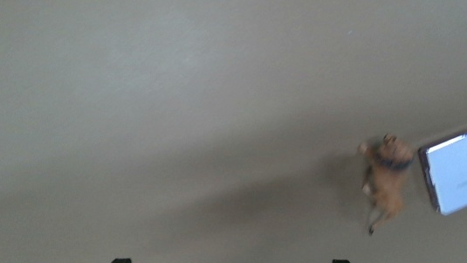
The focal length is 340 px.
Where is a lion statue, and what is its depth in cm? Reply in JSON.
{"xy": [384, 184], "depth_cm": 39.8}
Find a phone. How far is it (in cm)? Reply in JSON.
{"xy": [455, 171], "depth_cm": 40.9}
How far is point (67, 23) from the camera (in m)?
0.34
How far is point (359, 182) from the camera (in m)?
0.41
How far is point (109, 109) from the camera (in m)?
0.36
